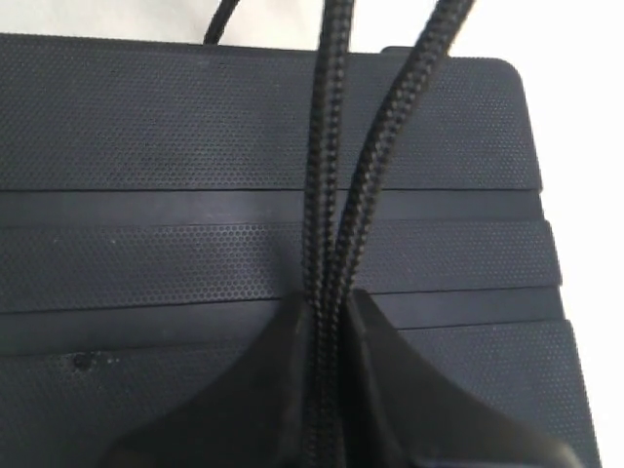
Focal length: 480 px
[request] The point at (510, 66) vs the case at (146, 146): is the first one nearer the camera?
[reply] no
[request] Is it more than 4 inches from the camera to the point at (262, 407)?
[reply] no
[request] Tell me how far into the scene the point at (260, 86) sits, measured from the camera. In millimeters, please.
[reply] roughly 162 millimeters
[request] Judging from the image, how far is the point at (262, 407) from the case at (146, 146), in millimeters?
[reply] roughly 105 millimeters
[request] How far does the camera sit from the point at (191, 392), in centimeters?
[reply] roughly 13 centimeters
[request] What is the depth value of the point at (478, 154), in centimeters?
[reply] roughly 17 centimeters
